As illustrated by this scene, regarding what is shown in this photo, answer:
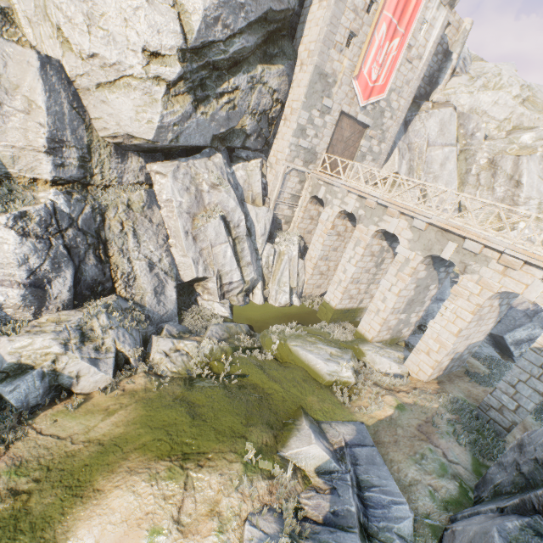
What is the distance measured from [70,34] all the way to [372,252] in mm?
16988

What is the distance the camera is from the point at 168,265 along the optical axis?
13.8m

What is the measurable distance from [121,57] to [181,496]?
612 inches

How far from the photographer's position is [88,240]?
1121 cm

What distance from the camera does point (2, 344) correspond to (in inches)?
327

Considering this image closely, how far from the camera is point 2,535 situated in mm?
5664

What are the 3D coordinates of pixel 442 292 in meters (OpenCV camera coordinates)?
(13.95, 1.70, 22.16)

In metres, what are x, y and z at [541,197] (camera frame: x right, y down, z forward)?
(21.80, -5.99, 21.91)

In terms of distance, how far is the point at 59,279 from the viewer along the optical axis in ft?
32.8

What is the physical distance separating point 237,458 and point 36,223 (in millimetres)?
10378

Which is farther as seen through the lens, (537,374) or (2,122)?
(2,122)

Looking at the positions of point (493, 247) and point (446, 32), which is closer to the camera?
point (493, 247)

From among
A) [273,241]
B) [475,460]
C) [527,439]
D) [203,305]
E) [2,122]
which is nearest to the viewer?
[527,439]

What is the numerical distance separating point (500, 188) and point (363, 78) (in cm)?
1585

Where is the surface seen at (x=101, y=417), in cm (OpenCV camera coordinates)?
(-517, 443, 826)

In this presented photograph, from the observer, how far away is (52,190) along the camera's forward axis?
10430 millimetres

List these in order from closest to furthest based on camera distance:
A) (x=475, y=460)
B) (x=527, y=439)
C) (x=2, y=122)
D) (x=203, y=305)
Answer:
(x=527, y=439) → (x=475, y=460) → (x=2, y=122) → (x=203, y=305)

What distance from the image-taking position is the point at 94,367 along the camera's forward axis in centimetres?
899

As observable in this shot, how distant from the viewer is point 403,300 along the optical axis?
14.0 meters

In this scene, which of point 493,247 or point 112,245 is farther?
point 112,245

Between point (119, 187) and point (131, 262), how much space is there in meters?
3.52

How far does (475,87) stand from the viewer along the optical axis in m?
23.7

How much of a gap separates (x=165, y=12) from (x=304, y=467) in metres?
17.1
